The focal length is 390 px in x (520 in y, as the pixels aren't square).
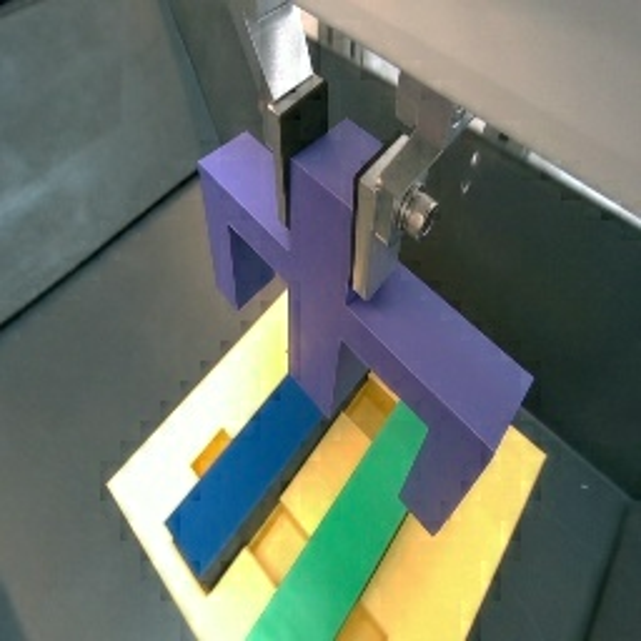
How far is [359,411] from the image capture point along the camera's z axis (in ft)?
1.084

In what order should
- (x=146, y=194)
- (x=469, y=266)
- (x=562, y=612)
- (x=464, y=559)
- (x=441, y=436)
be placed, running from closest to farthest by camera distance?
(x=441, y=436)
(x=464, y=559)
(x=562, y=612)
(x=469, y=266)
(x=146, y=194)

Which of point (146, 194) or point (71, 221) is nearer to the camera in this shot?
point (71, 221)

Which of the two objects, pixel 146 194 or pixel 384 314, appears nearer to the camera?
pixel 384 314

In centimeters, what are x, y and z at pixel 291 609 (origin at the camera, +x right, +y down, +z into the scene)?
(-1.2, 12.5, 22.3)

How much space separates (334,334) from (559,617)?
0.270 meters

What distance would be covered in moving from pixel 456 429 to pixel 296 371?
3.81 inches

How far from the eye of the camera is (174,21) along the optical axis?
0.506 meters

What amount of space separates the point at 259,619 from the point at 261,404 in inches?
4.04

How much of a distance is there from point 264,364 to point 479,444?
8.77 inches

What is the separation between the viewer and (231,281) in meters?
0.221

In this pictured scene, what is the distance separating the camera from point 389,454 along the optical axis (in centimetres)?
26.3

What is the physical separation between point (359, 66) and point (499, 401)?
301mm

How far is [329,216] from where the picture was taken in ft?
0.442

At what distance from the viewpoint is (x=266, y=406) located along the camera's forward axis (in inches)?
11.03

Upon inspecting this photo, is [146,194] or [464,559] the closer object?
[464,559]

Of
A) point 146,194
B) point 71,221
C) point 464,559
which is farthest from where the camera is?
point 146,194

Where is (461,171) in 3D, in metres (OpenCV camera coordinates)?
(0.126, -0.095, 0.331)

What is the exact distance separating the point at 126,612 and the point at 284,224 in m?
0.270

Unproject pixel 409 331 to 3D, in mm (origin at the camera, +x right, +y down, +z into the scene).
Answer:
(36, 3, 145)

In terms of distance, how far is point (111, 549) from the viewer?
313 millimetres

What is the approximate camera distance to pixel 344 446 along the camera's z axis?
29.4 centimetres

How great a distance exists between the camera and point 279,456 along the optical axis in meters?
0.264
